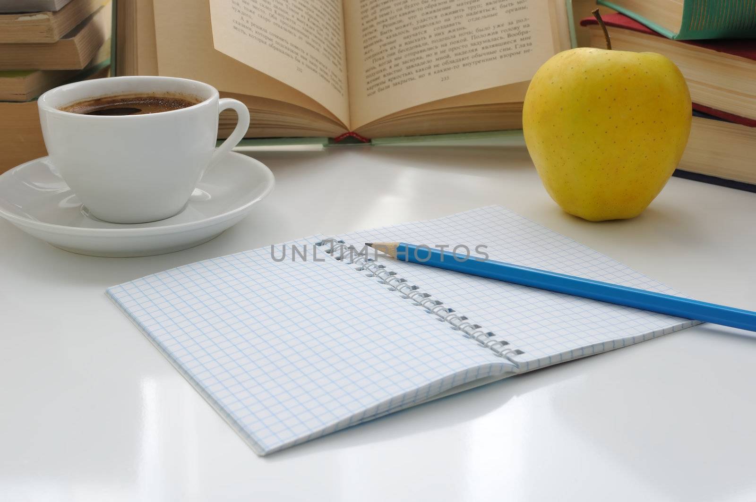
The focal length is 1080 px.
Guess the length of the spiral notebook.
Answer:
~19.8 cm
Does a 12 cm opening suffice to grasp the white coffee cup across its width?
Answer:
yes
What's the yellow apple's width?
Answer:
~7.7 cm
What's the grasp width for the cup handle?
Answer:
~1.6 cm
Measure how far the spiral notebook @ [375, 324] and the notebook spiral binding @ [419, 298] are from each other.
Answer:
~2.9 cm
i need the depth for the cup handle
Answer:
~51.7 cm
